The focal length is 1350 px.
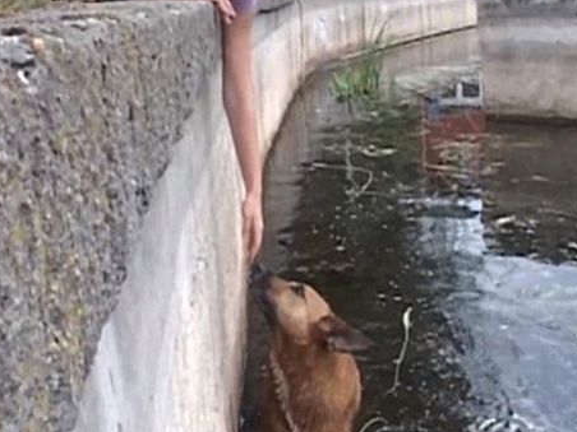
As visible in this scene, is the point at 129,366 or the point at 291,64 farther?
the point at 291,64

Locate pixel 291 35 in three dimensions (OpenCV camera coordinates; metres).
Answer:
(0.04, -2.37, 17.64)

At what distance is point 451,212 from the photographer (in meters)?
10.3

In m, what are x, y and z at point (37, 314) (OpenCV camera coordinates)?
(-0.26, 0.10, 1.40)

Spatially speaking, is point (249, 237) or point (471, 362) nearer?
point (249, 237)

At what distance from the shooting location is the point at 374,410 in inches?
239

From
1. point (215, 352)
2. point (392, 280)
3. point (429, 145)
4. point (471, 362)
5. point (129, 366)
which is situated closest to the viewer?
point (129, 366)

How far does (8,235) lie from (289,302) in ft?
13.5

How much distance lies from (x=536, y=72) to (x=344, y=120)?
235cm

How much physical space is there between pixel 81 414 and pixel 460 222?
829cm

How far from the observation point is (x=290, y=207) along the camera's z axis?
10.6 metres

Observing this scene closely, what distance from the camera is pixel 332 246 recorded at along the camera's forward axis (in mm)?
9247

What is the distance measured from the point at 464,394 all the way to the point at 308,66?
14907 mm

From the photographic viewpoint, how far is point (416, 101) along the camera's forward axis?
1724cm

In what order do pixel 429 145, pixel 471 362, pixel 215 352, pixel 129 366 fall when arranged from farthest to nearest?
pixel 429 145
pixel 471 362
pixel 215 352
pixel 129 366

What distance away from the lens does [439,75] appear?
21110mm

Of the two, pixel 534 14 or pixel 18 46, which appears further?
pixel 534 14

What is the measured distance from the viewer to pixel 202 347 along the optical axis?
406cm

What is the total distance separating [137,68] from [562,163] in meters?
10.3

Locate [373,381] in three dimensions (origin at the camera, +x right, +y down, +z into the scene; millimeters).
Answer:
(405, 793, 6447)

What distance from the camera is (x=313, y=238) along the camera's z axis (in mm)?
9487

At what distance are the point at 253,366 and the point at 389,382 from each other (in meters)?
0.66

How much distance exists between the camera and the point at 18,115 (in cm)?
137
